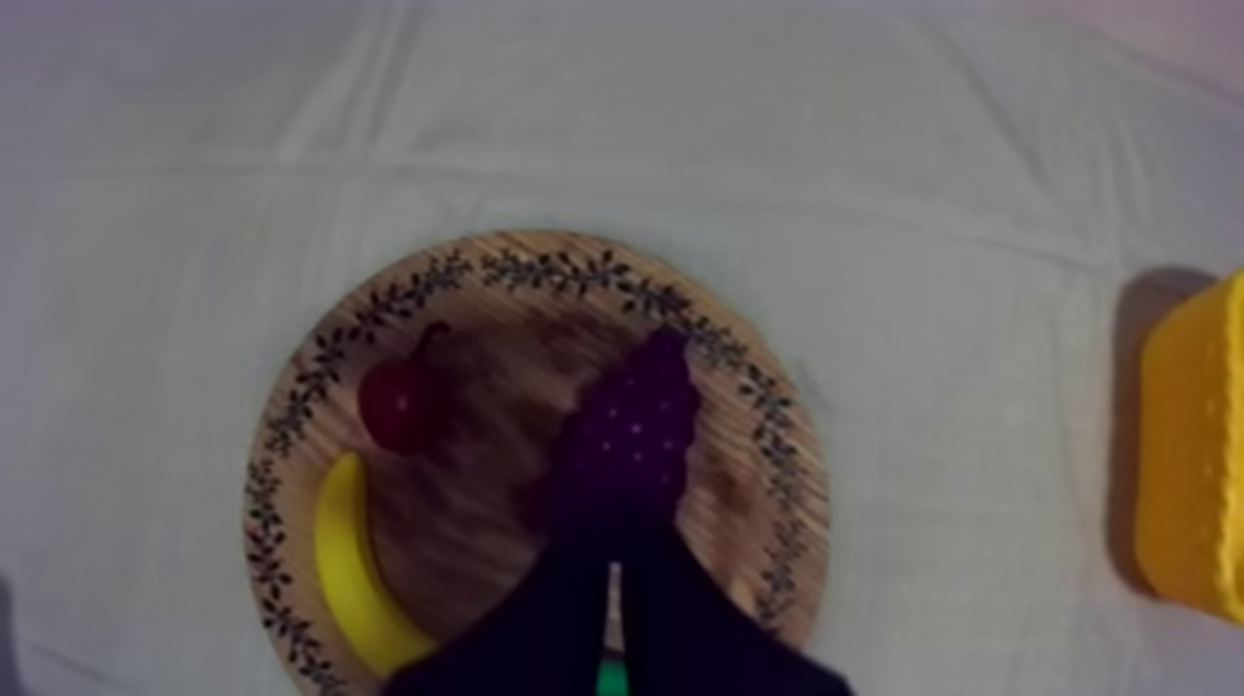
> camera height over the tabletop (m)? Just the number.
0.366
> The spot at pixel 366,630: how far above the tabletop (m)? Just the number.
0.030
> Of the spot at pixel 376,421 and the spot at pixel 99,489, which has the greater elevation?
spot at pixel 376,421
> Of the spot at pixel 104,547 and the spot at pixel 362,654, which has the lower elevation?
spot at pixel 104,547
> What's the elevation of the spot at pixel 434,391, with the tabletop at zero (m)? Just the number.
0.028
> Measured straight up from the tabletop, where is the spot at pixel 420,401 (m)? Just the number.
0.036
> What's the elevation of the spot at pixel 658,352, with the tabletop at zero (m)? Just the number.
0.034
